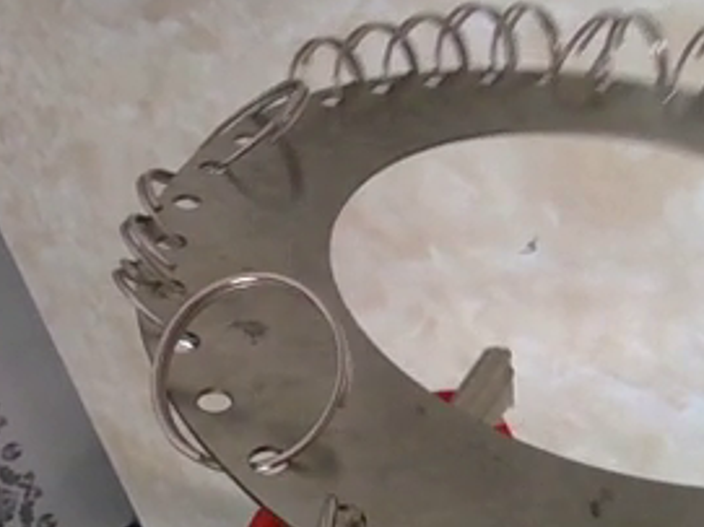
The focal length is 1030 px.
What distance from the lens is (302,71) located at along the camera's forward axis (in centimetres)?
38.0

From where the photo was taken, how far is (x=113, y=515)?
0.76 m

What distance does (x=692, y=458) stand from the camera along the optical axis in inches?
12.77

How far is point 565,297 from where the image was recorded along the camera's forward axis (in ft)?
1.10

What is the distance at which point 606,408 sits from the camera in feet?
1.12

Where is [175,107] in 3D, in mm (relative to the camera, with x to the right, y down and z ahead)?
(-79, -69, 453)

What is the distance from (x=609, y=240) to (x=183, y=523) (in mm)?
422

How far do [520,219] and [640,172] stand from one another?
4.9 centimetres

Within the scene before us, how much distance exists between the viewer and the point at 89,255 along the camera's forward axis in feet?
1.92

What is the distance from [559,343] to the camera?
0.34 m

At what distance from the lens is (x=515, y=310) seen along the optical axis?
35.3cm

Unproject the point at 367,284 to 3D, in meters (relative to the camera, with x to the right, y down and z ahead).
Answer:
(0.006, 0.008, 0.406)

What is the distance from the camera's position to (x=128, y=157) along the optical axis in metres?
0.50

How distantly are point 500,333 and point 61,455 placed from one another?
47.6 cm

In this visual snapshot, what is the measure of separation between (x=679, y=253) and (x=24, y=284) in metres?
0.49

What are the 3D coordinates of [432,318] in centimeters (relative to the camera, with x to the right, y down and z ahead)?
(3.0, 2.1, 38.7)

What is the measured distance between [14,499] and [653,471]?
51.8 centimetres
